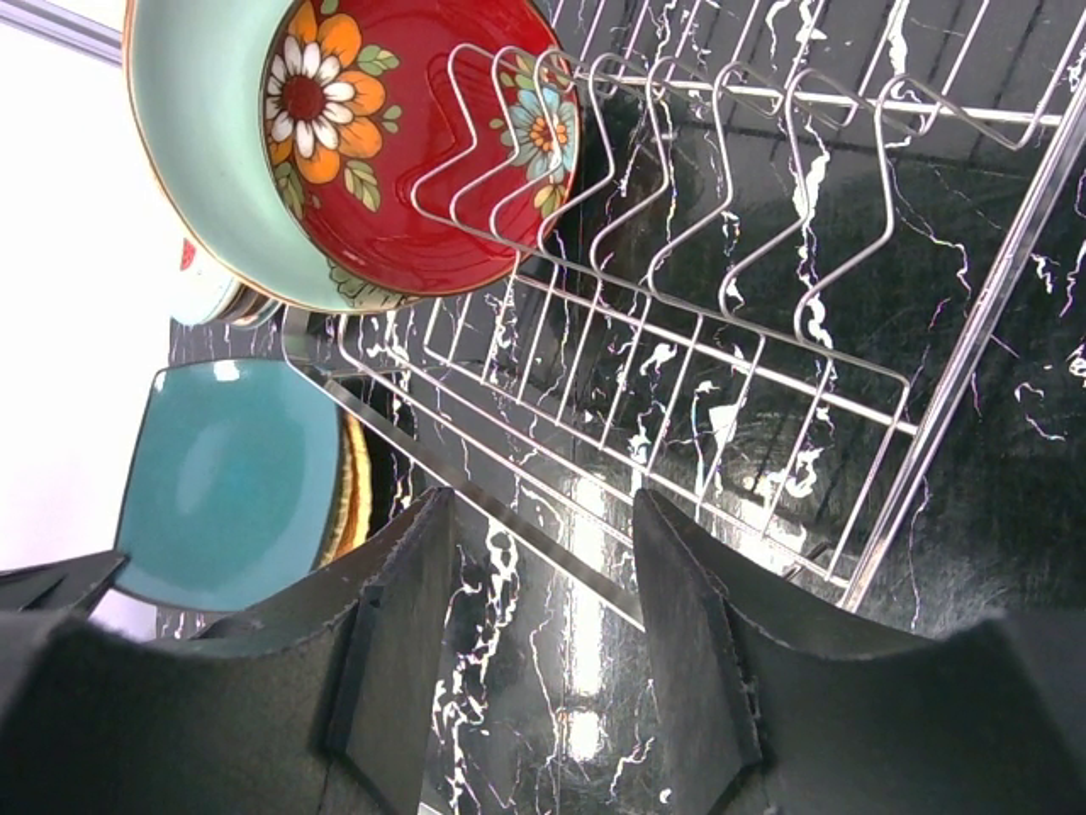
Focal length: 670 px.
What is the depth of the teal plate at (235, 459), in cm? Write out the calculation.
Actual span: about 18.1 cm
Edges: (210, 610), (251, 361)
Span in the image = sqrt((251 - 210)^2 + (610 - 361)^2) = 252 px
Depth = focal length * actual span / span in the image = 670 * 18.1 / 252 = 48.1 cm
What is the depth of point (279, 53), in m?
0.287
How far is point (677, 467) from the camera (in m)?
0.325
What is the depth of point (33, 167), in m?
0.723
